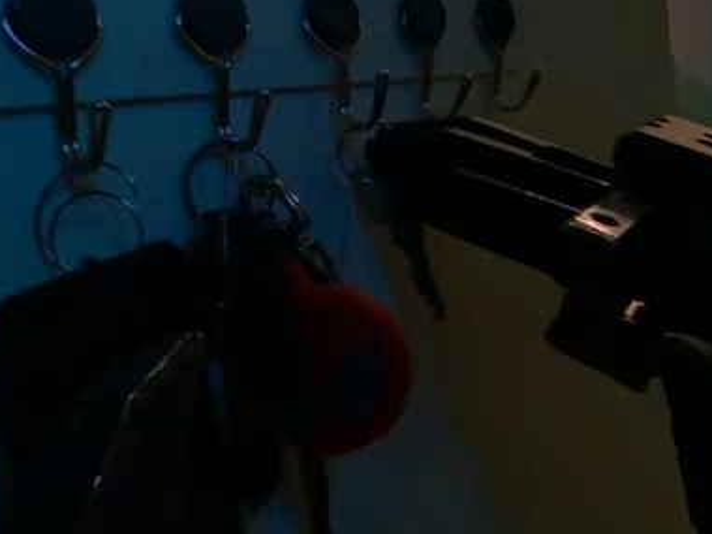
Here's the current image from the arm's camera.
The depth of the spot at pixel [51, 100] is 15.8 cm.
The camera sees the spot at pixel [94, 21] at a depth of 16.3 cm.
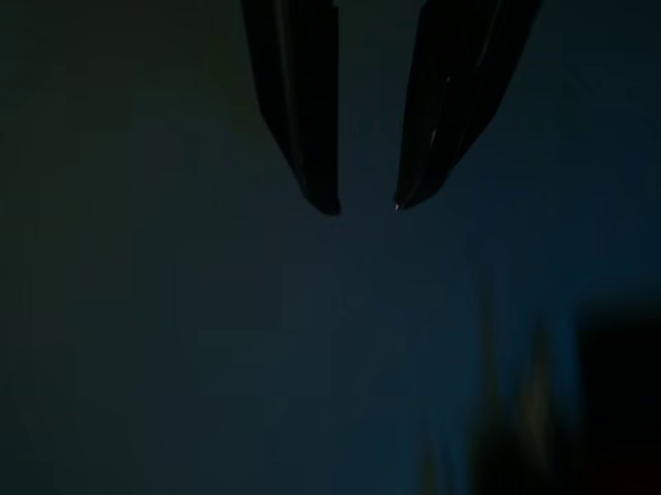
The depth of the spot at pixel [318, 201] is 9.6 cm.
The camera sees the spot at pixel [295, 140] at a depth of 7.6 cm.
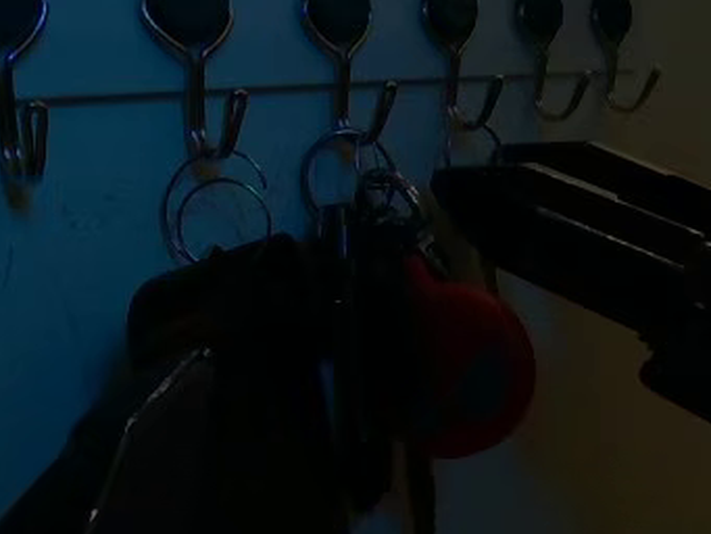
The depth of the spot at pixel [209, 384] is 10.6 cm.
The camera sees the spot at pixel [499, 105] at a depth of 24.6 cm.
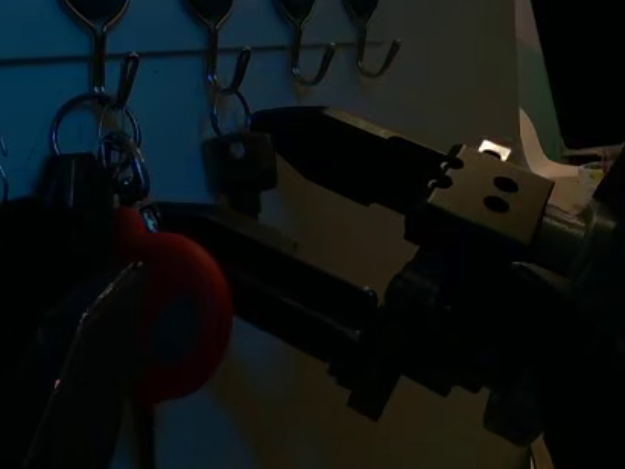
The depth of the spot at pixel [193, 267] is 11.6 cm.
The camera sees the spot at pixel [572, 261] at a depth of 13.9 cm.
